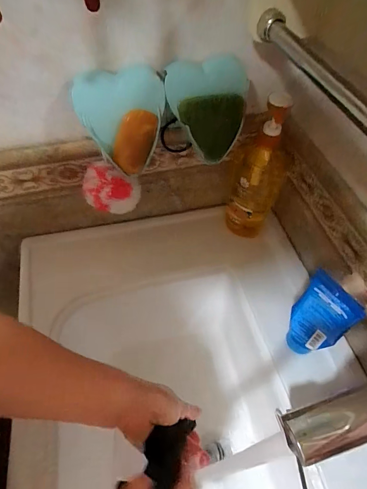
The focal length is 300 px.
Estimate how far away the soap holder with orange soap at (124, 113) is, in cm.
36.9
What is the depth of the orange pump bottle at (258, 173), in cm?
48.2
